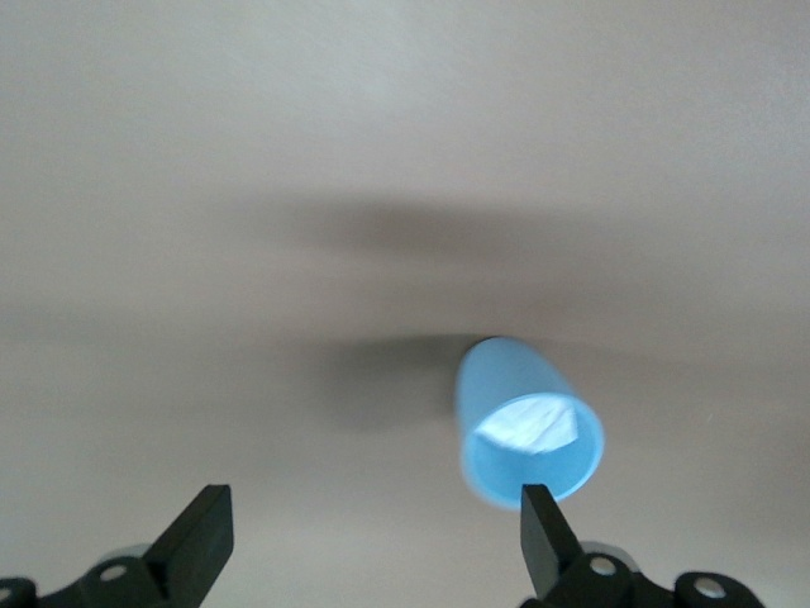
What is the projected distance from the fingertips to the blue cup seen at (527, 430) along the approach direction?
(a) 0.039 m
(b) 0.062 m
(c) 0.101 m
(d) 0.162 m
(d)
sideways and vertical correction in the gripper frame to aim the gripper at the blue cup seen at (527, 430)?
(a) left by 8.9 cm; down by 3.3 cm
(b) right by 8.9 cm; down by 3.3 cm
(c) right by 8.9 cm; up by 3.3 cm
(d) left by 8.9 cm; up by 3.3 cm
(b)
